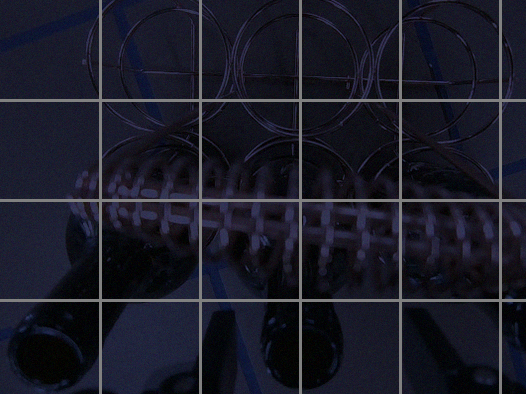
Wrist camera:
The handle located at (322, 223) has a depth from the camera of 74 millimetres.
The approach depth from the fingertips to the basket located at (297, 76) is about 240 millimetres.
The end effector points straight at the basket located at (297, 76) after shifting 1 millimetre to the left and 105 millimetres up.
